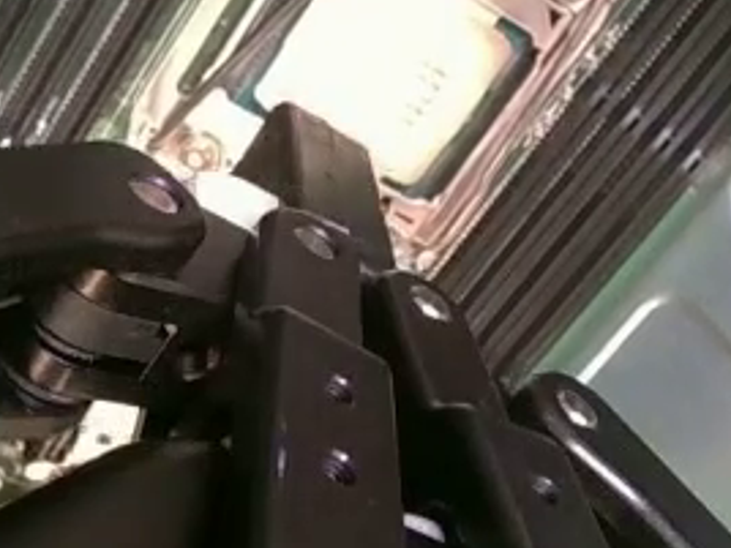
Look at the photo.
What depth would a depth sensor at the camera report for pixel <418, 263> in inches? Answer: 9.6 in
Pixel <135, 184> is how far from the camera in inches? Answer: 4.3 in
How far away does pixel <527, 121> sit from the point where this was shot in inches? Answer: 9.3 in
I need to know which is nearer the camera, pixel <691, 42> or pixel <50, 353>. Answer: pixel <50, 353>
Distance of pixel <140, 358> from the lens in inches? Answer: 4.3 in
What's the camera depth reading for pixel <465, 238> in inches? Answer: 9.8 in
